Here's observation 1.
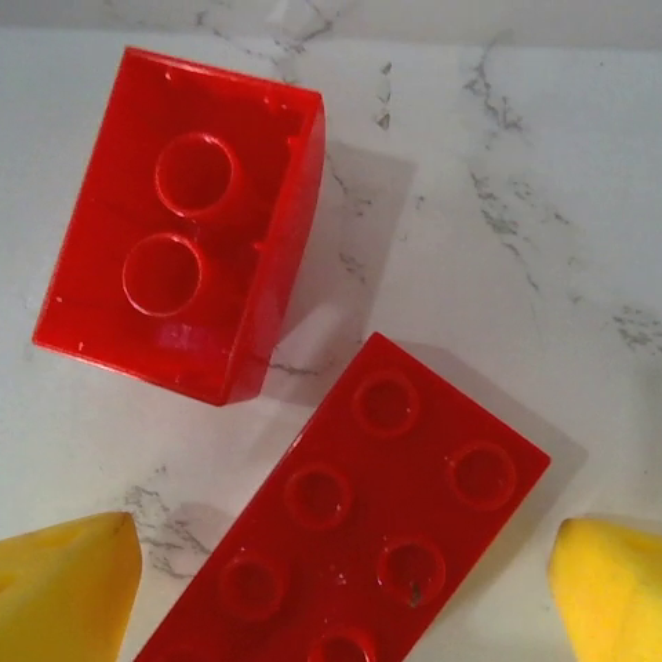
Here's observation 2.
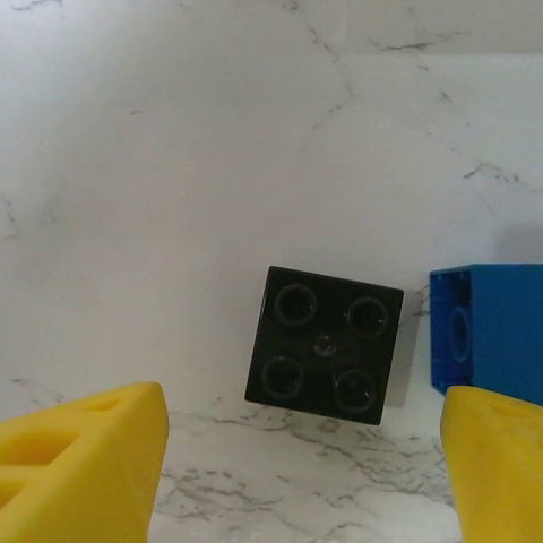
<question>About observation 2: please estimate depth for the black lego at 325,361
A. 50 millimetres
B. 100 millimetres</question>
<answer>B</answer>
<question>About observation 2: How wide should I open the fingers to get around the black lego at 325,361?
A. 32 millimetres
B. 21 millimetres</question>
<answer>A</answer>
